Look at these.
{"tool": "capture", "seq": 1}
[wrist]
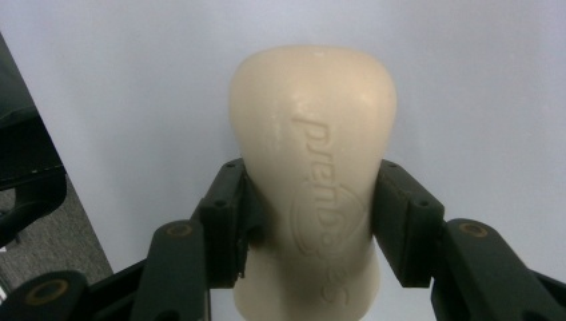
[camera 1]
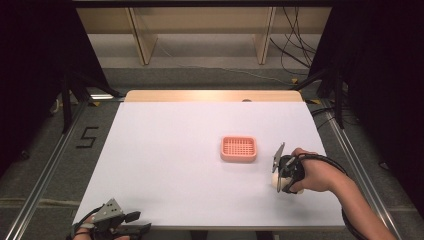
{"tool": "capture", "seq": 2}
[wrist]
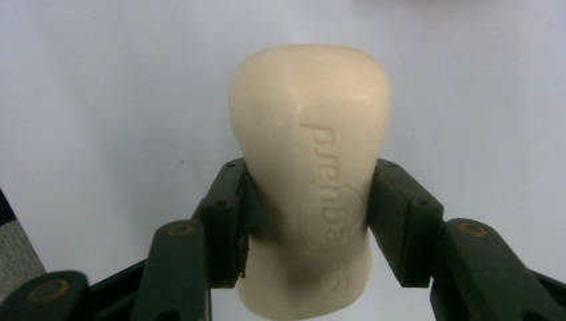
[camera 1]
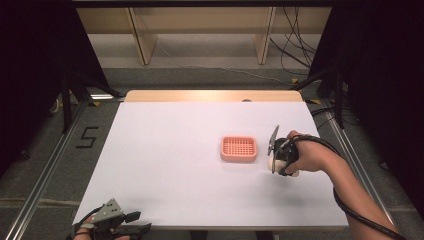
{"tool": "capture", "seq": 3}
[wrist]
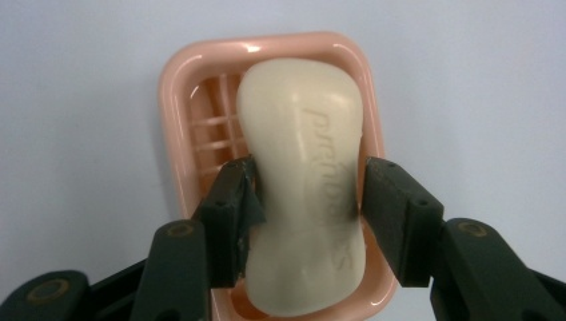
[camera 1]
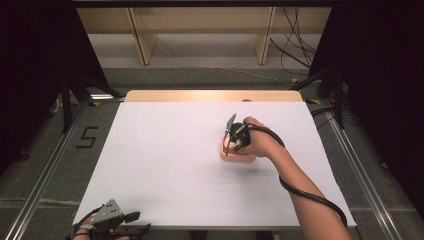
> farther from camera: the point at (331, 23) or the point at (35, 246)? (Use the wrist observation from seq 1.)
The point at (35, 246).
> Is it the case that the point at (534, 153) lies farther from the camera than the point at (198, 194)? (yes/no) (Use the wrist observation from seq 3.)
Yes.
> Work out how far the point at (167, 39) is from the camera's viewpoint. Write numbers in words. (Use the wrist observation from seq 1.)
Five inches.
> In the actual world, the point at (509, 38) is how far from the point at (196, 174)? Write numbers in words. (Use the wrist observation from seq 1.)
Six inches.
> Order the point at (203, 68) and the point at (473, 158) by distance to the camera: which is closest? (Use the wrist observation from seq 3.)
The point at (203, 68).
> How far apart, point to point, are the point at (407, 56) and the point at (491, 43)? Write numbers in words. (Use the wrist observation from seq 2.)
Two inches.
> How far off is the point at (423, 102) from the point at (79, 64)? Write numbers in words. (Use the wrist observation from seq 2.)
Seven inches.
